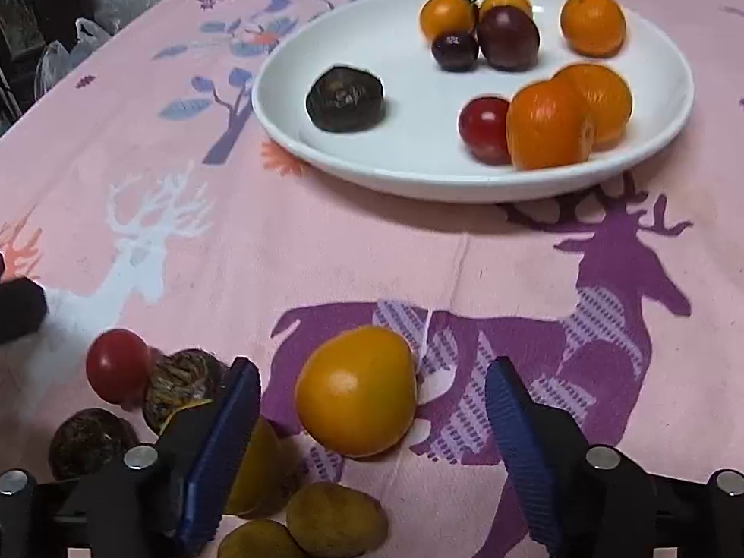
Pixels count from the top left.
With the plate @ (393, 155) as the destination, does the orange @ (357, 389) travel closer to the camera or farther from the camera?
Farther
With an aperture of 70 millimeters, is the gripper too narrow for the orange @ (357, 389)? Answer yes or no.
No
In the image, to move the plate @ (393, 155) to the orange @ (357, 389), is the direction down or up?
Down
